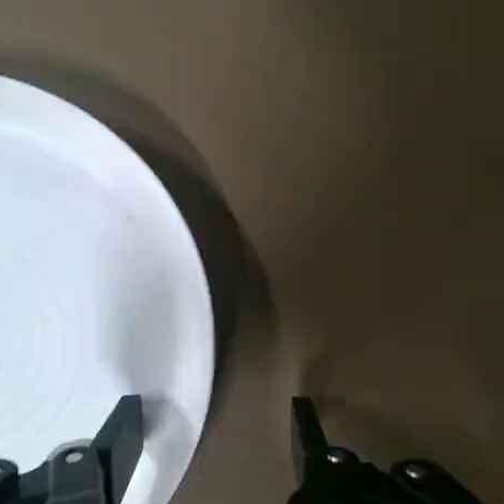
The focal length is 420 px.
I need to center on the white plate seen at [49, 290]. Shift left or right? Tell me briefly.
The answer is left.
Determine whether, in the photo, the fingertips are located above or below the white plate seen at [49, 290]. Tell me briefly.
In the photo, the fingertips are below the white plate seen at [49, 290].
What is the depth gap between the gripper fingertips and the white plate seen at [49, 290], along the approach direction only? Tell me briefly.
Approximately 0.4 inches.
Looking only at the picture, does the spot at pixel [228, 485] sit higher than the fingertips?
No.
